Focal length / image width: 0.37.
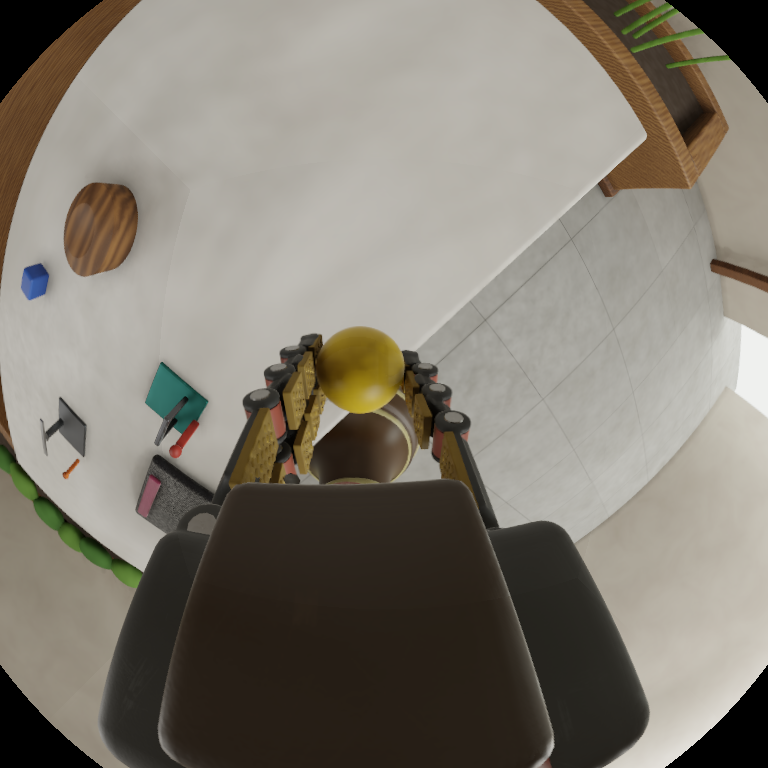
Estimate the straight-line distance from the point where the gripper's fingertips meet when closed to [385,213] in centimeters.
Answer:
19.2

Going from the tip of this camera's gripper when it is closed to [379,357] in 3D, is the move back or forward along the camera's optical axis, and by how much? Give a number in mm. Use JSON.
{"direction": "back", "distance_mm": 28}

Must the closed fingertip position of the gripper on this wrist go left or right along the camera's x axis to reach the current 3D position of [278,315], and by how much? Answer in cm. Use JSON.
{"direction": "left", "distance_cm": 10.3}

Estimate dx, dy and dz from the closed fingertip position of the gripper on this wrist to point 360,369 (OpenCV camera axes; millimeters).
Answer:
(2, -3, -31)

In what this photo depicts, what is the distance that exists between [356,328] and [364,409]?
43 mm

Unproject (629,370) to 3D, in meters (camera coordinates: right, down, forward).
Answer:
(1.444, -0.079, 1.251)

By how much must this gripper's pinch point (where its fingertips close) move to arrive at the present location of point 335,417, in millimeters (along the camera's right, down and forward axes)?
(-49, 47, 194)

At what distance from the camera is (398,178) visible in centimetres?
23.9

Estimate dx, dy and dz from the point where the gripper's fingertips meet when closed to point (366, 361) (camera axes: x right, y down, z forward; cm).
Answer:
(0.5, -0.7, -3.0)

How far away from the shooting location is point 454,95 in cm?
19.1

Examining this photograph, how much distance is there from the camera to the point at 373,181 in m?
0.24

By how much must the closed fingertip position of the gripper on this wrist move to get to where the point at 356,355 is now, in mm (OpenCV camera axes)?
(0, -10, -30)

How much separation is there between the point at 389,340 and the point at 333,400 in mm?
44

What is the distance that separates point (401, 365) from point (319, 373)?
0.04 metres

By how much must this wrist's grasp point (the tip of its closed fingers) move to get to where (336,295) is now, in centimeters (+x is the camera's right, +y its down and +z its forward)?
(-3.7, -9.1, 12.5)

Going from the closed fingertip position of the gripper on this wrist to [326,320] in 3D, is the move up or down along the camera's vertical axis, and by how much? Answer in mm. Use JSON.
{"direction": "up", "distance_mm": 66}

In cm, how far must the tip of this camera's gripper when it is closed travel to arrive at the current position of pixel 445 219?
20.8

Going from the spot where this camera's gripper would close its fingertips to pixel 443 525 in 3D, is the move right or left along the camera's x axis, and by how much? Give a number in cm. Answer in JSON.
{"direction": "right", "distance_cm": 2.0}

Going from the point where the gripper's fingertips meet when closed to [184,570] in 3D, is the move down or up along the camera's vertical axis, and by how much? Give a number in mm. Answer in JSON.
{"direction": "down", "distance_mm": 38}

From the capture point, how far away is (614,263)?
969 millimetres
